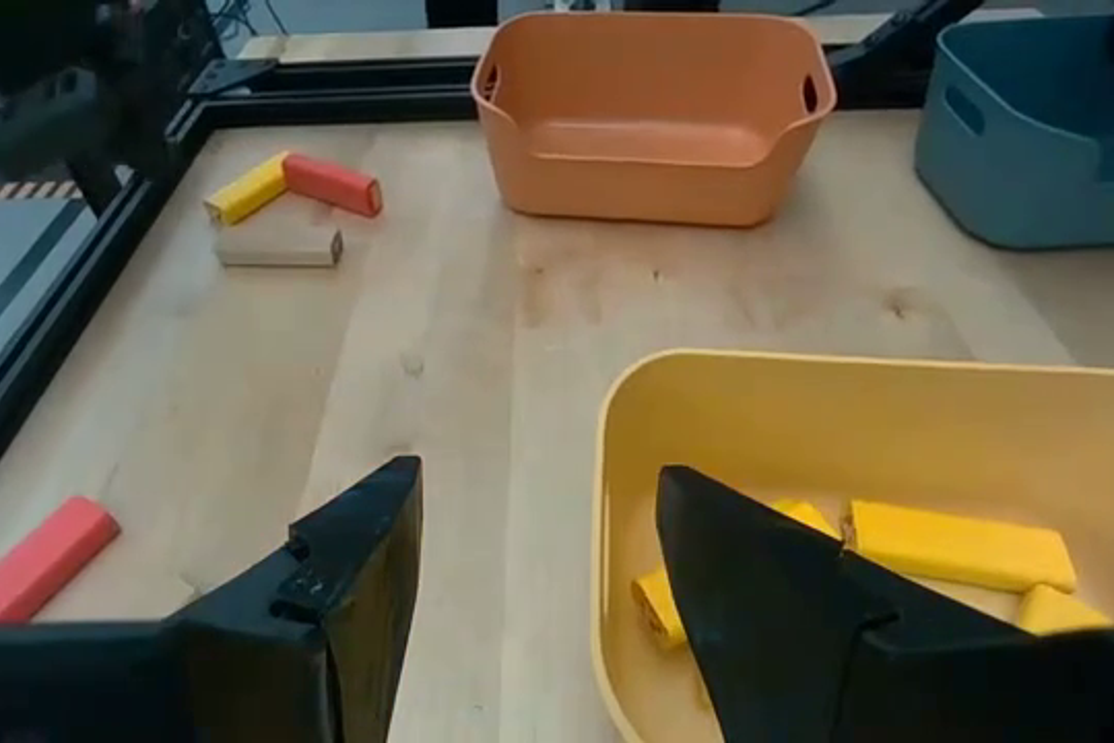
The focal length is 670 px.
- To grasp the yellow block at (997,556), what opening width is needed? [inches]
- 1.0 in
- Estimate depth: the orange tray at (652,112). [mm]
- 491 mm
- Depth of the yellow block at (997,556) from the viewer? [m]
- 0.252 m
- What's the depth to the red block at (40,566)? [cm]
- 27.6 cm
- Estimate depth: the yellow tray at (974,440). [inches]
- 9.9 in
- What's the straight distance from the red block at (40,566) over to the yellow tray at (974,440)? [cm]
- 37.7 cm
